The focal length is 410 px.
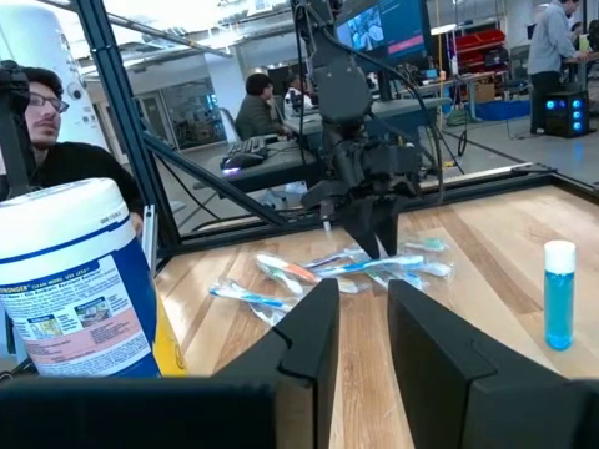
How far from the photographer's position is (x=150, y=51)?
4.70m

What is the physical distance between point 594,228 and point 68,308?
60.2 cm

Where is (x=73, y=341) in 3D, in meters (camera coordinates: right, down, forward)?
(-0.170, 0.088, 0.315)

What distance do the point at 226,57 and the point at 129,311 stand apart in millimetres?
4942

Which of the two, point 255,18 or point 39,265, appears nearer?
point 39,265

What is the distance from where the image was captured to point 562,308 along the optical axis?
0.32m

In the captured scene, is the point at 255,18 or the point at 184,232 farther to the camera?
the point at 255,18

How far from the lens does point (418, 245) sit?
0.59 m

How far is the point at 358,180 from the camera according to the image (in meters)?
0.49

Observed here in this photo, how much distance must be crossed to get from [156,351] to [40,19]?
13.690ft

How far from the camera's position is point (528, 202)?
65.0 centimetres

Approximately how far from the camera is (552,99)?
13.958 ft

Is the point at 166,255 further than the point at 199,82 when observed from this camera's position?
No

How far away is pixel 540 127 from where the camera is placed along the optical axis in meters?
4.50

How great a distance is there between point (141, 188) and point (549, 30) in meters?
4.83

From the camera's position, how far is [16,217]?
291 millimetres

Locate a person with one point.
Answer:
[43, 117]

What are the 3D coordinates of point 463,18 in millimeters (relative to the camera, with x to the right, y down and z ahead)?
(2111, -2653, 5056)
